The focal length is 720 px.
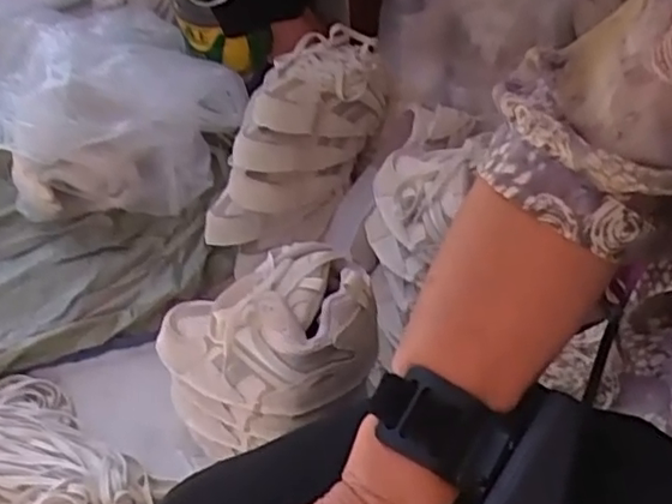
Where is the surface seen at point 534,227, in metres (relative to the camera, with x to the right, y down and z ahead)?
(0.083, -0.010, 0.302)

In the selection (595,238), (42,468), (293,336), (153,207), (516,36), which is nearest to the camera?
(595,238)

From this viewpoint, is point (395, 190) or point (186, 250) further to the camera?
point (186, 250)

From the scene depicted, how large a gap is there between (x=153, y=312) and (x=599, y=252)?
2.460 feet

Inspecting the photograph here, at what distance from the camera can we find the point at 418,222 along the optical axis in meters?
0.631

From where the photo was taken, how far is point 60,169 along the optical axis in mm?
1021

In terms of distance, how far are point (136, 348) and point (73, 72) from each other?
1.366ft

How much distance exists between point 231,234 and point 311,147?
5.80 inches

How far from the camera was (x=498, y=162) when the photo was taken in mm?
315

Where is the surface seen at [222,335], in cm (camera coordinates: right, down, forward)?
(-9.3, 6.8, 58.8)

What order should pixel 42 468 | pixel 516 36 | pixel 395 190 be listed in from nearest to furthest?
1. pixel 395 190
2. pixel 42 468
3. pixel 516 36

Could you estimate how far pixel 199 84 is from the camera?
42.98 inches

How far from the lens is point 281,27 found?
1205 millimetres

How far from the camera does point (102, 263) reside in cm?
100.3

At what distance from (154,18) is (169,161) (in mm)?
367

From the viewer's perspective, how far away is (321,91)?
2.878 feet

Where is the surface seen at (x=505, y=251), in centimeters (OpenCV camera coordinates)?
(7.2, 0.0, 30.5)

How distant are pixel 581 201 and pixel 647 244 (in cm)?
3.8

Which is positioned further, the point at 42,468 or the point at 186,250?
the point at 186,250

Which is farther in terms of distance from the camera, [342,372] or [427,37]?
[427,37]

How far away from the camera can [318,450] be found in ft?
1.401

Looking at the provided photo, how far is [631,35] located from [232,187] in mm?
639

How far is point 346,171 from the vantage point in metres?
0.939
